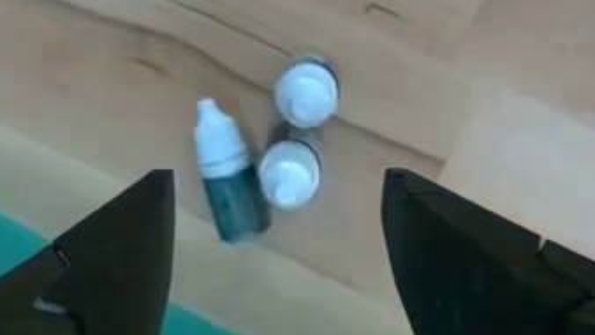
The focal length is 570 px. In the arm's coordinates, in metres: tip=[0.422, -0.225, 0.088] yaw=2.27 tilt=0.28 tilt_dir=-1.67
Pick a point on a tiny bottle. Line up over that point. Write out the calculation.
Tiny bottle: pixel (293, 159)
Spot straight below the gripper: (310, 139)
Gap right in the image ≈ -0.004 m
Gap up in the image ≈ -0.007 m
Image right, in the arm's axes = (cos(yaw), sin(yaw)) = (cos(2.27), sin(2.27)) = (-0.644, 0.765)
Image up, in the arm's axes = (-sin(yaw), cos(yaw)) = (-0.765, -0.644)
Move = gap right × image right + gap up × image up = -0.004 × (-0.644, 0.765) + (-0.007) × (-0.765, -0.644) = (0.008, 0.001) m
New position = tip + move = (0.422, -0.225) + (0.008, 0.001) = (0.430, -0.224) m
Distance to move = √(0.008² + 0.001²) = 0.008 m
Lined up before the move (within 0.02 m)? 0.008 < 0.02, so yes
